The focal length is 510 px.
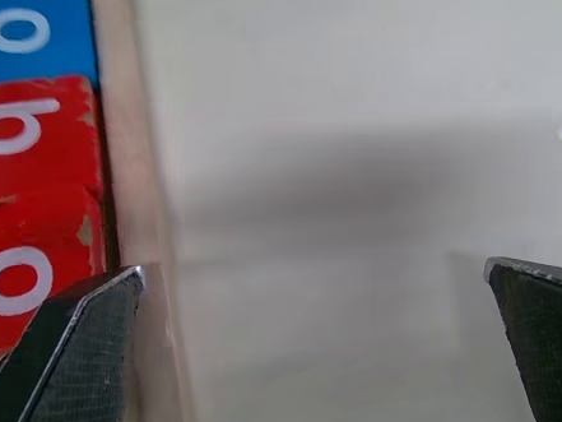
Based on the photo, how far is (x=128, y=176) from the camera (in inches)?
4.26

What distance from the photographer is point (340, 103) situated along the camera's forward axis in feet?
0.413

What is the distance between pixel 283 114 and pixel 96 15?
0.051 metres

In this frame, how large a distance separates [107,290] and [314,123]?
66 mm

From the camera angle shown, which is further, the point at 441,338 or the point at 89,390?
the point at 441,338

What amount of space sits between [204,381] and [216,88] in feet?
0.222

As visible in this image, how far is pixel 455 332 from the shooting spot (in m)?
0.105

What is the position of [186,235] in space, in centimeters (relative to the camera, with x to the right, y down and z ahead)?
(-2.0, 0.5, 10.6)

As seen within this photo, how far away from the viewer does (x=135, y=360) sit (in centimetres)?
9.1

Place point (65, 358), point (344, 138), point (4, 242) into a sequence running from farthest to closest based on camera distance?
point (344, 138)
point (4, 242)
point (65, 358)

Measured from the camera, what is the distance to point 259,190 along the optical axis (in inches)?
4.45

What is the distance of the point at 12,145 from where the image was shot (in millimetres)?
102

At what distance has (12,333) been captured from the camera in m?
0.087

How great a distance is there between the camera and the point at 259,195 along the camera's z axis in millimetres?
113

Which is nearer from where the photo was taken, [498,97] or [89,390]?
[89,390]

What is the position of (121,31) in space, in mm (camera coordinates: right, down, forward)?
(-38, -43, 121)

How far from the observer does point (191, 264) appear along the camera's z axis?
4.07 inches

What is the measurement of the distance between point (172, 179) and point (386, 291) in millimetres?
52

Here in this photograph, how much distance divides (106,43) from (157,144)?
0.095 ft

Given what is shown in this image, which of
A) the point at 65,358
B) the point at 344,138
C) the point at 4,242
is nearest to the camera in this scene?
the point at 65,358

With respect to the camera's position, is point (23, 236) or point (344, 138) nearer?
point (23, 236)

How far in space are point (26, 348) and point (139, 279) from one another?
0.109 feet

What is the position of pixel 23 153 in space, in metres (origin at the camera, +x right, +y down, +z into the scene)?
(-0.053, -0.012, 0.102)
